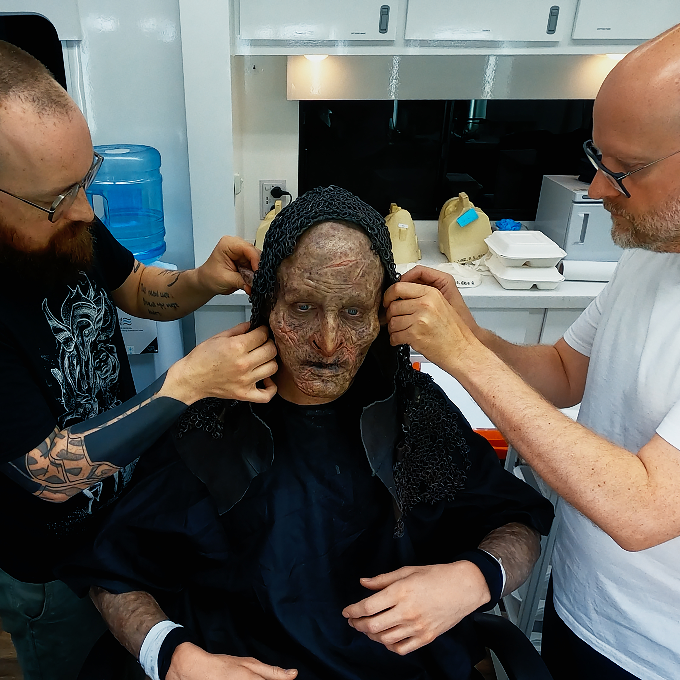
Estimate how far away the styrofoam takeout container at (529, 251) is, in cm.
261.9
